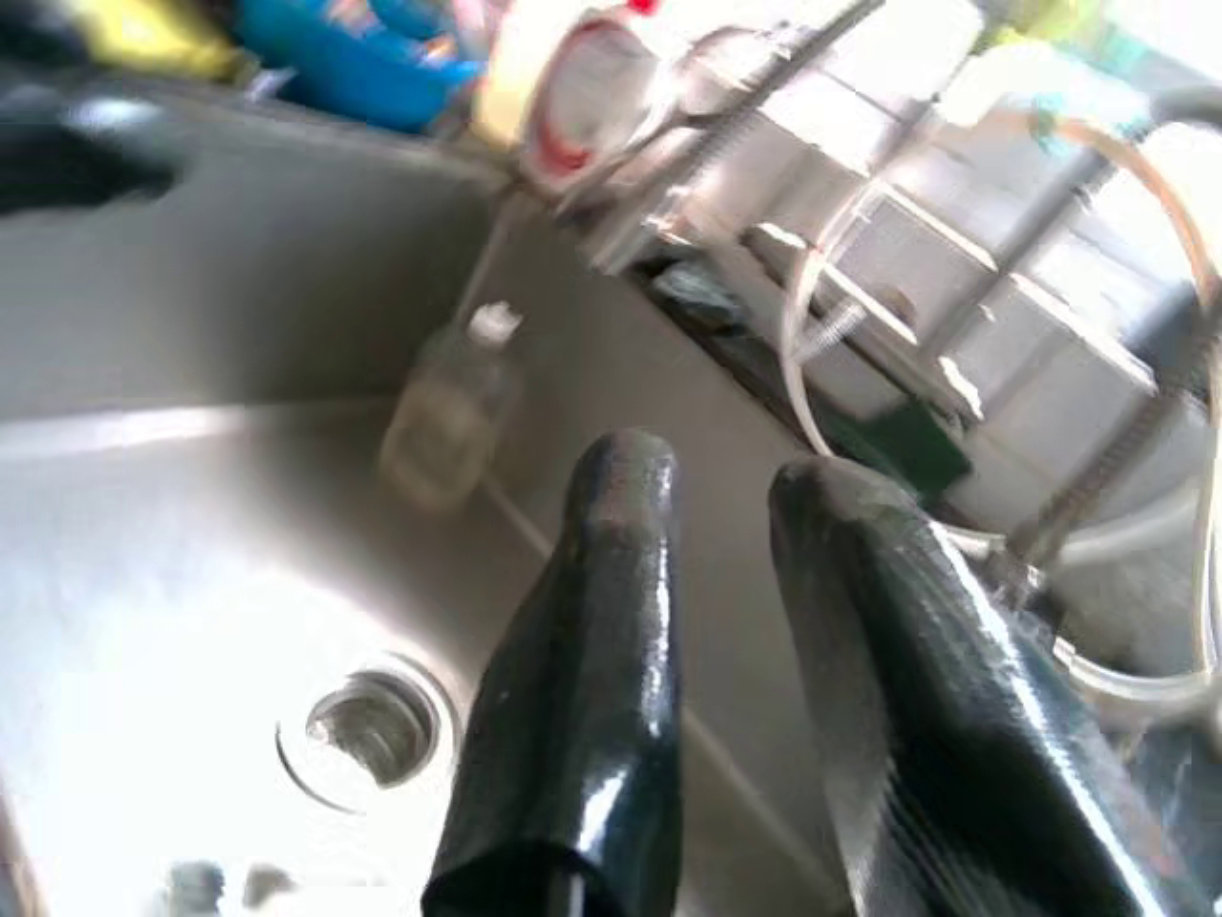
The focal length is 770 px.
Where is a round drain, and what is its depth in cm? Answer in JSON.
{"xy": [379, 726], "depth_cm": 45.0}
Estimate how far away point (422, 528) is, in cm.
57.1
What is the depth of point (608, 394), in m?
0.554
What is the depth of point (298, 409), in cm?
58.2
